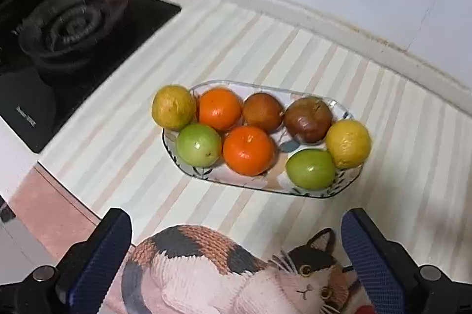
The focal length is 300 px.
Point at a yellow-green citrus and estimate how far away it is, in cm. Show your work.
Location: (173, 107)
Endpoints: (173, 84), (173, 130)
Apparent size = 130 - 84 = 46 px
Real size ≈ 5.7 cm
Depth = focal length · real size / apparent size = 300 · 5.7 / 46 = 37.2 cm
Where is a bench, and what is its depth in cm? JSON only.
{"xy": [429, 137], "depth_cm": 41.6}
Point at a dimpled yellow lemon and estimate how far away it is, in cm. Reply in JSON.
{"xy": [348, 143], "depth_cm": 33.5}
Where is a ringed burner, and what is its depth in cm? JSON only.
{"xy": [70, 30], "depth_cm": 51.9}
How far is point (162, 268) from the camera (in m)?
0.32
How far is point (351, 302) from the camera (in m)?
0.30
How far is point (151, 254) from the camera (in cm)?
33.3
